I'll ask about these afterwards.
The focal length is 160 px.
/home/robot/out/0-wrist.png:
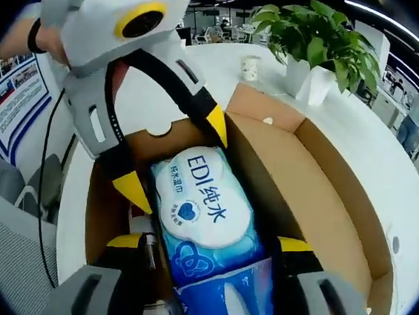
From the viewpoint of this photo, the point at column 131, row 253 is 6.8 cm away.
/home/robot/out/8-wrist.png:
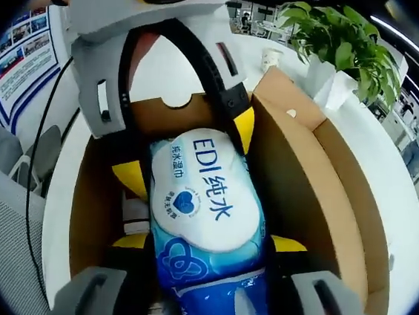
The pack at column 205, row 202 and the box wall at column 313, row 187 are 7.2 cm apart.
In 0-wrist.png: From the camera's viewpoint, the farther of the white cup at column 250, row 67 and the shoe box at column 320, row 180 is the white cup.
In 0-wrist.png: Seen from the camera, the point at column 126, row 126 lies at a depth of 31.6 cm.
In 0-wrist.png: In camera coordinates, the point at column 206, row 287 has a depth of 8.7 cm.
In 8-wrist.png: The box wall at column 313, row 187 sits 8.2 cm from the camera.
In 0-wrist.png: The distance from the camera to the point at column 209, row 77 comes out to 47.9 cm.
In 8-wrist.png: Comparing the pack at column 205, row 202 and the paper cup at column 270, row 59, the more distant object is the paper cup.
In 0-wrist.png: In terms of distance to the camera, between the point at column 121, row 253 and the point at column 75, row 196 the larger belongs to the point at column 75, row 196.
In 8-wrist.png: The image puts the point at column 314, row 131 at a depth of 21.0 cm.
